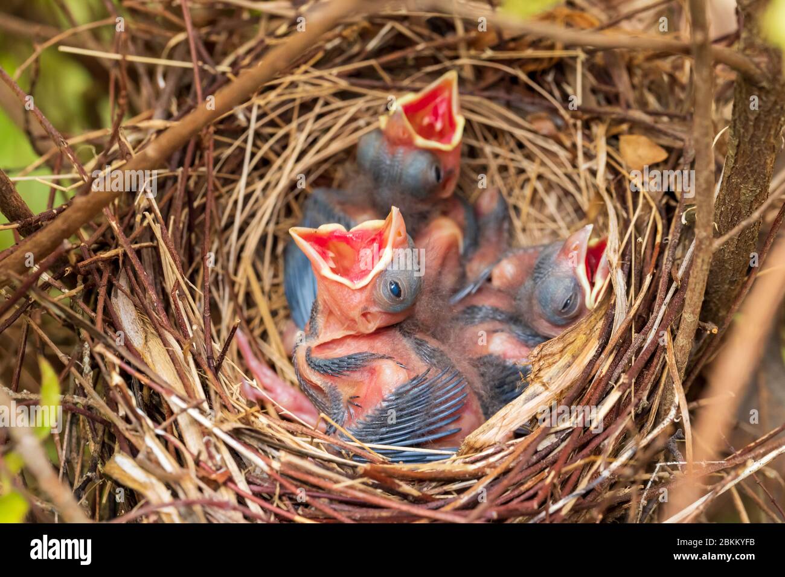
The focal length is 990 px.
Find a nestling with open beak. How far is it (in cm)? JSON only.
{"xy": [390, 177], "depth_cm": 16.9}
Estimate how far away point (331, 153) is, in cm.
18.3
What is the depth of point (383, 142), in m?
0.169
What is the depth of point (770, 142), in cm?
12.2
